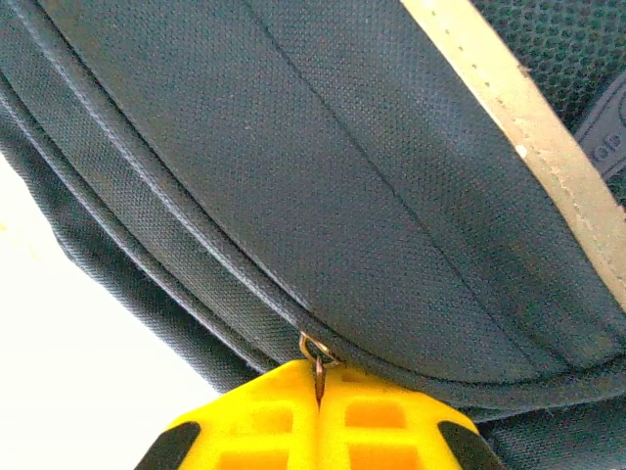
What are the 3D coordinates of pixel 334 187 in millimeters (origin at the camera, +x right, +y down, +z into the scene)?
(4, -9, 75)

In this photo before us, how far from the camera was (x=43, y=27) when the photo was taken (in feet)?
0.263

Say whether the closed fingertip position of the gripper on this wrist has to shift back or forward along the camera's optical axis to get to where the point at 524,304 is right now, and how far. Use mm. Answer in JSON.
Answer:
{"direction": "back", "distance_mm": 19}

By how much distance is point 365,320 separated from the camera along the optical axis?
0.081 metres

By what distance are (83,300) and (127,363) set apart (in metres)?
0.052

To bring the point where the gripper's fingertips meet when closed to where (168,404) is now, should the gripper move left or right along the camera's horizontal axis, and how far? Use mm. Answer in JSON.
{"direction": "left", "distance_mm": 91}

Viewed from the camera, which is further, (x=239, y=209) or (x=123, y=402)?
(x=123, y=402)

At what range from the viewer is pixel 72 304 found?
0.826 feet

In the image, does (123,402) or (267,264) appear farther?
(123,402)

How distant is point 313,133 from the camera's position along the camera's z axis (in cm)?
7.3

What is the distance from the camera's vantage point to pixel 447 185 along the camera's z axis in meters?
0.071

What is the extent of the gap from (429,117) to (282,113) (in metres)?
0.027

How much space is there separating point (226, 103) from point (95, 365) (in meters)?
0.243

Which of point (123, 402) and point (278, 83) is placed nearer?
point (278, 83)

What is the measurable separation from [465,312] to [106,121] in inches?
3.36

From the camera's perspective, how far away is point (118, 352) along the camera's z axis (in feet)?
0.796

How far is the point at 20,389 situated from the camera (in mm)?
267

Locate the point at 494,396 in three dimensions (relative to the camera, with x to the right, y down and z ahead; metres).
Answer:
(0.037, 0.033, 0.078)

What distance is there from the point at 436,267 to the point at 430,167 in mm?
20

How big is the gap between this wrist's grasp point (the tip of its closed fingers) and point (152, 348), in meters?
0.179

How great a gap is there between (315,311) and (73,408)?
25.7 cm

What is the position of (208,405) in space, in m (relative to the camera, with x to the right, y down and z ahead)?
(-0.019, 0.031, 0.070)

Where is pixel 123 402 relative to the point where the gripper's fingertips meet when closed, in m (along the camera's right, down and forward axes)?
(-0.124, 0.072, 0.150)

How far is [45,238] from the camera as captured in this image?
10.07 inches

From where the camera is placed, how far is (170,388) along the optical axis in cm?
23.3
